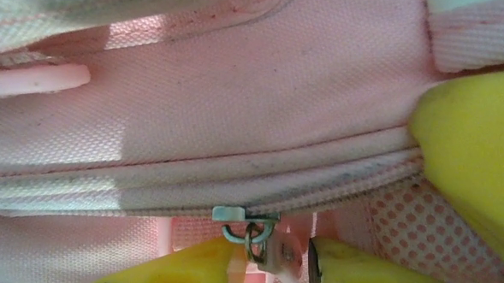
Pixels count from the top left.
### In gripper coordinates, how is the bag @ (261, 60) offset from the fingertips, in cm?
0.3 centimeters left, 5.4 centimeters up, 0.4 centimeters forward

